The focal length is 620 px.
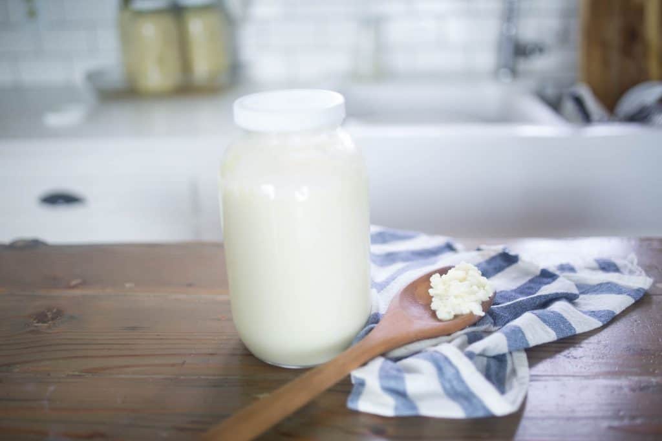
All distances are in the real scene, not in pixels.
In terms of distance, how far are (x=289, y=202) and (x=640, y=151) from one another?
1.21 meters

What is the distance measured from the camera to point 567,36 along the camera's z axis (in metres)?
2.04

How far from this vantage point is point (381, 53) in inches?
83.1

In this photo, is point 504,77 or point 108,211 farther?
point 504,77

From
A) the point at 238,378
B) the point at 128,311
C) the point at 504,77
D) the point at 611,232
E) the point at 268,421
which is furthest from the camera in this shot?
the point at 504,77

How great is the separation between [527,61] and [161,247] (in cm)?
154

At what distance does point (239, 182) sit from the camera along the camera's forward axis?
587 mm

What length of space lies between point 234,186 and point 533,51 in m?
1.59

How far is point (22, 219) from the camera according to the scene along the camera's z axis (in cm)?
166

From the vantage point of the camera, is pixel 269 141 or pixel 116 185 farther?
pixel 116 185

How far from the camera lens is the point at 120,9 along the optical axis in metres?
1.93

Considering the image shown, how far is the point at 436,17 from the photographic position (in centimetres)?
206

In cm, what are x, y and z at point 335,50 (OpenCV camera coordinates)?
(1, -58, 213)

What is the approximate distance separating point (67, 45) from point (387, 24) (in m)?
1.11

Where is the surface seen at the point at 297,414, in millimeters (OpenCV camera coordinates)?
(-32, 181, 583)

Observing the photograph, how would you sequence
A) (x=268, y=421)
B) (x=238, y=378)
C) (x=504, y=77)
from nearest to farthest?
(x=268, y=421)
(x=238, y=378)
(x=504, y=77)

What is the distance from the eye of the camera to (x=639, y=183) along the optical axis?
1.52 m

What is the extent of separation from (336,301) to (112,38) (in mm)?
1839

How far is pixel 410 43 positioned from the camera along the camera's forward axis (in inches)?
82.5

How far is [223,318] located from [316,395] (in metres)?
0.23

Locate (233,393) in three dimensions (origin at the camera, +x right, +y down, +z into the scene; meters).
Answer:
(-0.10, 0.17, 0.61)

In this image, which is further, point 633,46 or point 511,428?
point 633,46

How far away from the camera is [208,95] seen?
77.5 inches
